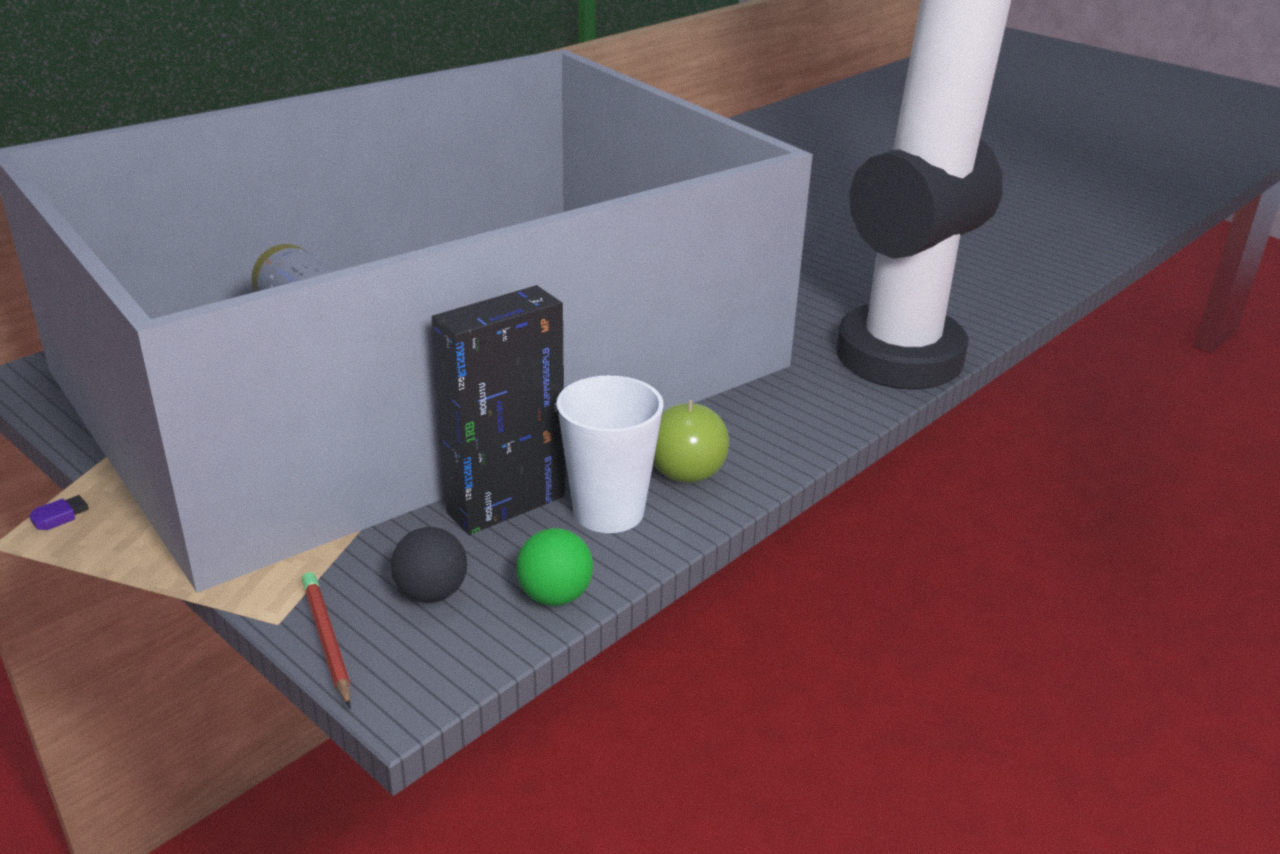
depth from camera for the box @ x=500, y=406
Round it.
about 92 cm
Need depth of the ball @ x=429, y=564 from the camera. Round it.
about 86 cm
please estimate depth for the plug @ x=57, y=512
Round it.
about 96 cm
